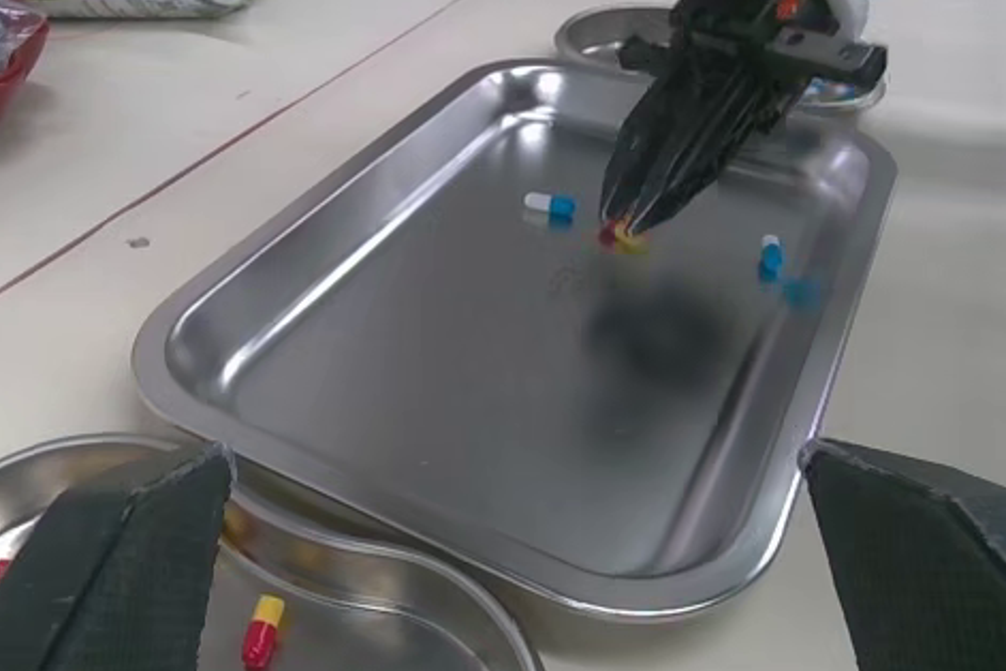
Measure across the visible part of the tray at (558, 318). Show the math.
Real size ≈ 20.8 cm
Opposite edges: (269, 224), (823, 405)
Size in pixels = √((823 − 269)² + (405 − 224)²) = 583 px
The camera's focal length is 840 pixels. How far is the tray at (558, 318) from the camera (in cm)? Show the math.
Distance = focal length × real size ÷ size in pixels = 840 × 20.8 ÷ 583 = 30.0 cm
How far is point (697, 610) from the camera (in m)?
0.20
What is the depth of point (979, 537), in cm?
7.0
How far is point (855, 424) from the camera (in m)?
0.28
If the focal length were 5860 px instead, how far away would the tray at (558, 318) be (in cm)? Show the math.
Distance = focal length × real size ÷ size in pixels = 5860 × 20.8 ÷ 583 = 209.1 cm
